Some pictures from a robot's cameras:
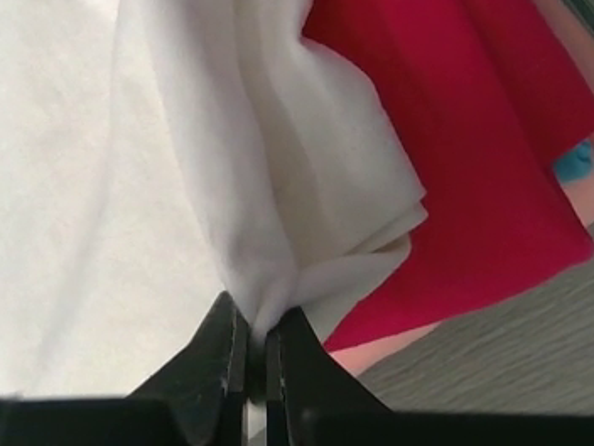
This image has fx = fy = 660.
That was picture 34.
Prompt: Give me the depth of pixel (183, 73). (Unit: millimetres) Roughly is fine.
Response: 142 mm

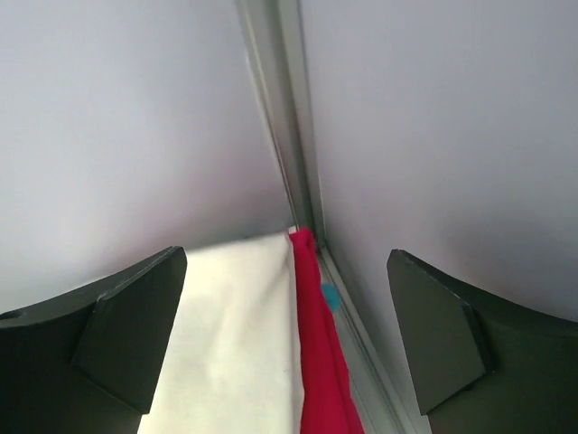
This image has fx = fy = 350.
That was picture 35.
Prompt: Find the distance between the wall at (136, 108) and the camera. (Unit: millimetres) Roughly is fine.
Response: 238 mm

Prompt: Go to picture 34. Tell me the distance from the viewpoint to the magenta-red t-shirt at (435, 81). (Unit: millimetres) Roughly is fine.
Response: 168 mm

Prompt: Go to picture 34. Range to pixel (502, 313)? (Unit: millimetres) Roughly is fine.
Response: 252 mm

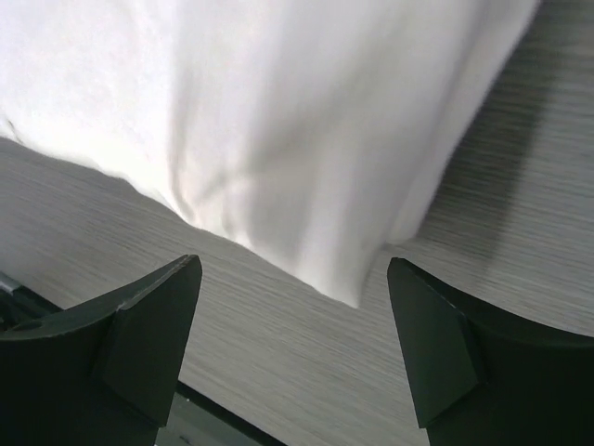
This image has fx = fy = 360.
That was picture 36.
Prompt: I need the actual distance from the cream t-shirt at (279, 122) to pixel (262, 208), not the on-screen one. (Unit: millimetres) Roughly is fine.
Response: 36 mm

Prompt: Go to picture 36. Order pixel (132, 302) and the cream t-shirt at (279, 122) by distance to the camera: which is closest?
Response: pixel (132, 302)

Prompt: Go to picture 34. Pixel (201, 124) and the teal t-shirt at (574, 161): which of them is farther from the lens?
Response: the teal t-shirt at (574, 161)

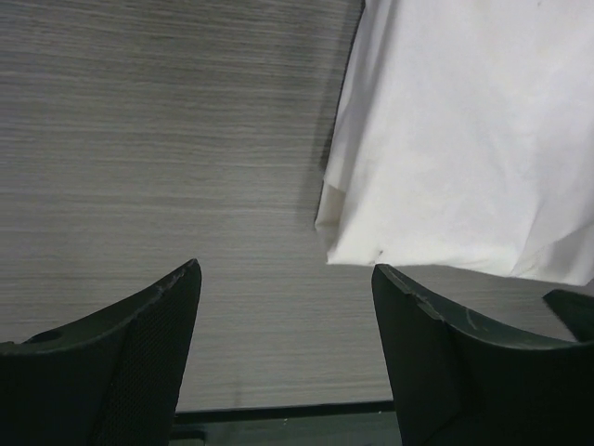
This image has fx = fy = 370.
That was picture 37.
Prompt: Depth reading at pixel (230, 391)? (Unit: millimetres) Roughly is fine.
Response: 361 mm

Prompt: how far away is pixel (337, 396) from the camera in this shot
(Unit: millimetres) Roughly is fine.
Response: 386 mm

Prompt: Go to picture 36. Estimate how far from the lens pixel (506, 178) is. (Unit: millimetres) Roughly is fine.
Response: 137 mm

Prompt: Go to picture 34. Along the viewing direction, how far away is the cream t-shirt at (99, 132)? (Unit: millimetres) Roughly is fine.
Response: 188 mm

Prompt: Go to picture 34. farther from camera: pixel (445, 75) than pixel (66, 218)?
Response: no

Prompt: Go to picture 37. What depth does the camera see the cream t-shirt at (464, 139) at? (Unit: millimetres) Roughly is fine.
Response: 240 mm

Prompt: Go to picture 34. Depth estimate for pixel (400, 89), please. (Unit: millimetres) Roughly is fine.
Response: 169 mm

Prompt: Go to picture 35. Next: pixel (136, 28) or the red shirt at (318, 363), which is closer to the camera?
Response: pixel (136, 28)

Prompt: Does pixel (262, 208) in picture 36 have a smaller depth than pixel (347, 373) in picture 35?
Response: yes

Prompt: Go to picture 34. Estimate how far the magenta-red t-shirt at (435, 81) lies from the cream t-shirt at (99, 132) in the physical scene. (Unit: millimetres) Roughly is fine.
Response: 95 mm

